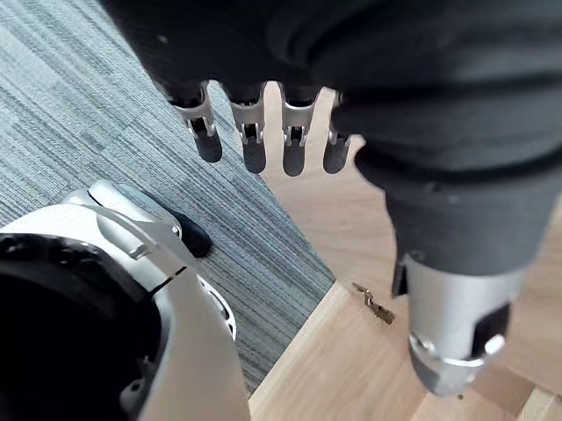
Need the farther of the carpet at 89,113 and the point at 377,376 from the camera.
The point at 377,376.
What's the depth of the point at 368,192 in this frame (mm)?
272 millimeters.
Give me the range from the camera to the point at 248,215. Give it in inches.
24.7 inches.
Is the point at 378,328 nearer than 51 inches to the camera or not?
Yes.
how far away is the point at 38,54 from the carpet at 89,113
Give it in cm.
13.9 centimeters.
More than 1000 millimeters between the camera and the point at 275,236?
No.
